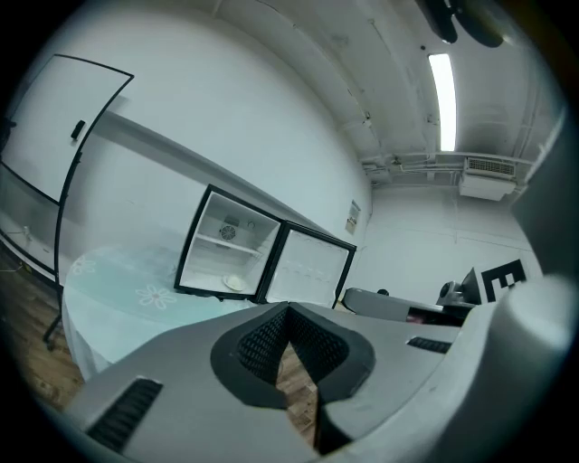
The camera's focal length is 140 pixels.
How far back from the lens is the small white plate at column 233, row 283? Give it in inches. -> 26.1in
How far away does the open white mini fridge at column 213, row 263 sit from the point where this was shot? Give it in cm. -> 72.8cm
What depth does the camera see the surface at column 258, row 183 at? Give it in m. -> 1.124m
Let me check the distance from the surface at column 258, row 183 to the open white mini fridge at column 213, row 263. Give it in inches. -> 29.3in
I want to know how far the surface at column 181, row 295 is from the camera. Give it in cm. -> 46.2cm
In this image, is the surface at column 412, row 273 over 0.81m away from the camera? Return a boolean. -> true
